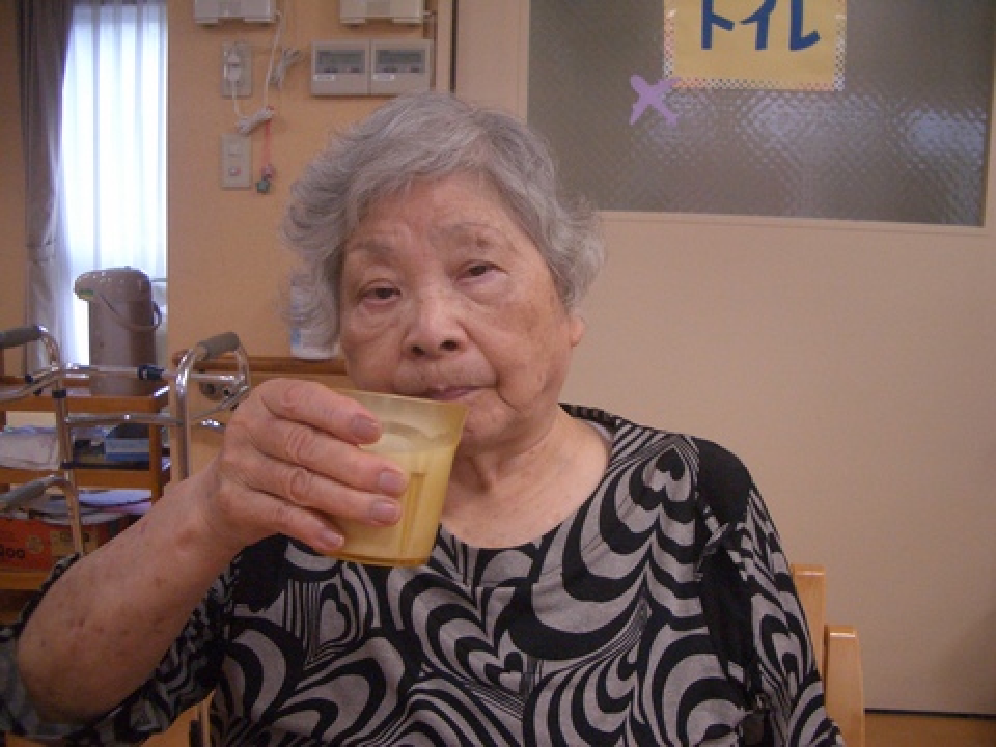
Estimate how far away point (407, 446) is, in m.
0.468
